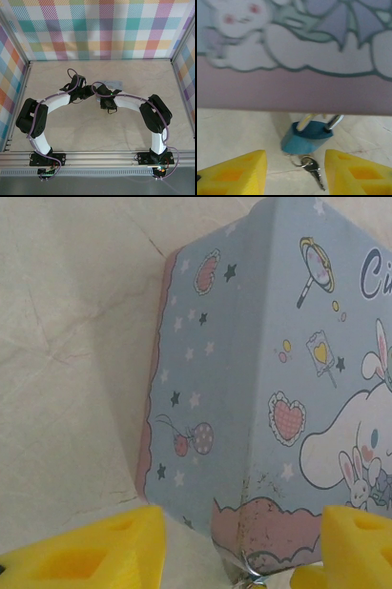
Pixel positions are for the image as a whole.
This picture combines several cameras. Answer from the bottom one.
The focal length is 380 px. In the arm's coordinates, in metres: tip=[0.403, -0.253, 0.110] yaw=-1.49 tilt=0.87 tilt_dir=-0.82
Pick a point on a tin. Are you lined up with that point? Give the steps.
Tin: at (303, 373)
Going straight down, the gripper lands at: (102, 474)
Offset right in the picture ≈ 0.036 m
Offset up in the picture ≈ 0.039 m
Picture right, in the arm's axes = (cos(yaw), sin(yaw)) = (cos(-1.49), sin(-1.49)) = (0.081, -0.997)
Picture up, in the arm's axes = (-sin(yaw), cos(yaw)) = (0.997, 0.081)
Move = offset right * picture right + offset up * picture up = 0.036 * (0.081, -0.997) + 0.039 * (0.997, 0.081) = (0.042, -0.033) m
Goal = tip + move = (0.403, -0.253) + (0.042, -0.033) = (0.445, -0.286) m
Length of the move = sqrt(0.042^2 + (-0.033)^2) = 0.053 m
Lined up (within 0.02 m)? 0.053 >= 0.02, so no
